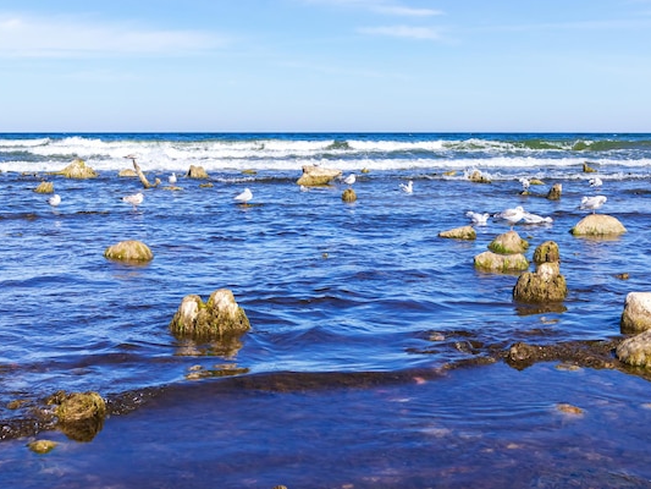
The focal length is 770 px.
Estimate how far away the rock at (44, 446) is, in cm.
570.7
